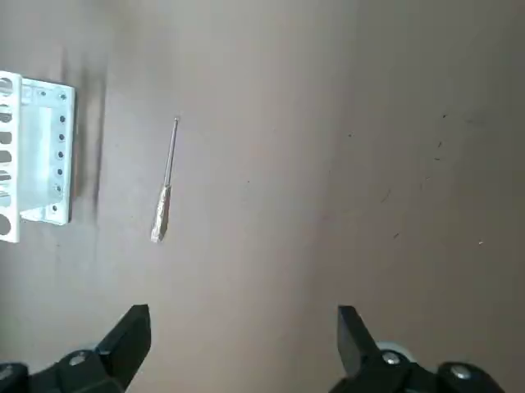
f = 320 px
Say the move that gets the fingers lined up with the test tube brush. No need to be exact.
Left by 6 inches, up by 1 inch
